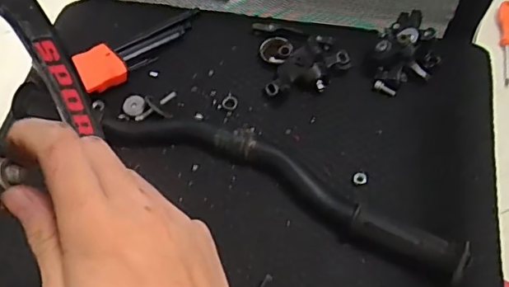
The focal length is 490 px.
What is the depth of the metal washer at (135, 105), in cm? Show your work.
Endpoints: (122, 105), (145, 105)
Real size ≈ 2.2 cm
Size in the image = 145 − 122 = 23 px
Depth = focal length × real size / size in the image = 490 × 2.2 / 23 = 46.9 cm
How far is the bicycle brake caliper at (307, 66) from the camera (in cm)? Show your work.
Endpoints: (269, 96), (332, 39)
Real size ≈ 8.1 cm
Size in the image = √((332 − 269)² + (96 − 39)²) = 85 px
Depth = focal length × real size / size in the image = 490 × 8.1 / 85 = 46.7 cm
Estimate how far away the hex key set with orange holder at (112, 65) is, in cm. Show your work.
Endpoints: (73, 64), (199, 10)
Real size ≈ 13.6 cm
Size in the image = √((199 − 73)² + (64 − 10)²) = 137 px
Depth = focal length × real size / size in the image = 490 × 13.6 / 137 = 48.6 cm
